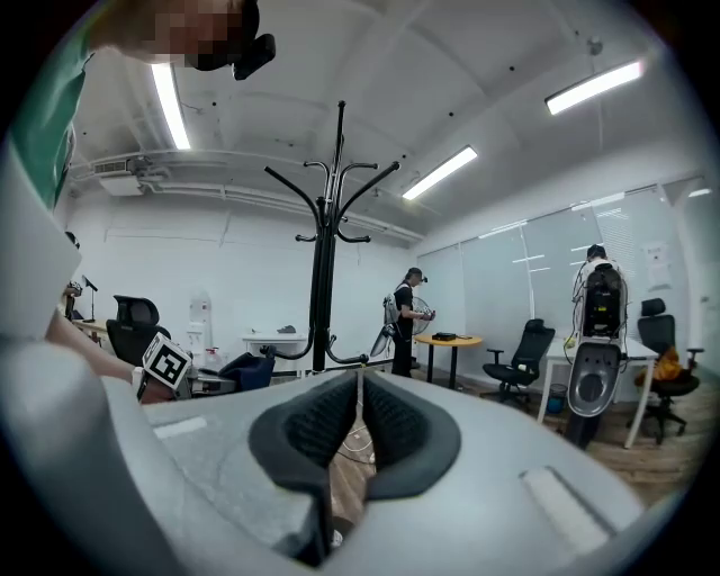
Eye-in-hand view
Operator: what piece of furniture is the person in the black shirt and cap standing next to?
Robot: they're standing next to a round table with a yellow-orange top.
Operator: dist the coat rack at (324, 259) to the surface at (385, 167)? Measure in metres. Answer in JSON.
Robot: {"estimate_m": 3.37}
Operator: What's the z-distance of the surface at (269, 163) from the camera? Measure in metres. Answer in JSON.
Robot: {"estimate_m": 2.28}
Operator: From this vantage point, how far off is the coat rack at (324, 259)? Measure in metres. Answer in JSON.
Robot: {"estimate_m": 0.42}
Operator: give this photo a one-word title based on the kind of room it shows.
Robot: office
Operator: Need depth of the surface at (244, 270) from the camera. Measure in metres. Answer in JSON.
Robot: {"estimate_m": 2.36}
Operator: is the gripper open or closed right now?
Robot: slightly open
